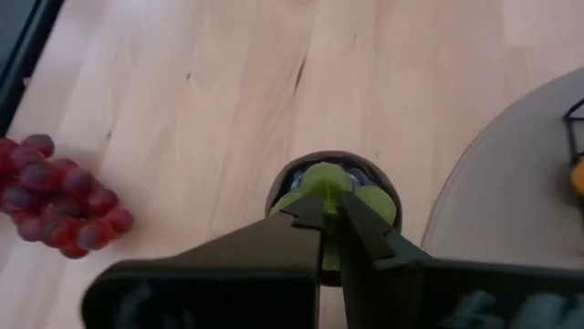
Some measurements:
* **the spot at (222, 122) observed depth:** 222 mm
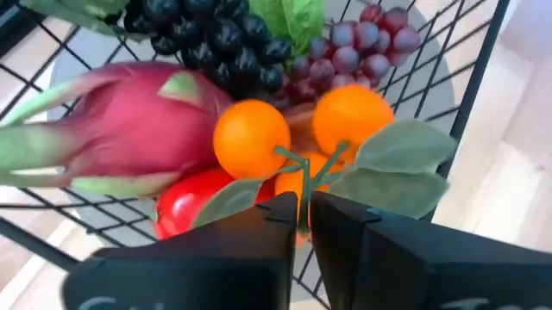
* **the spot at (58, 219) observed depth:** 213 mm
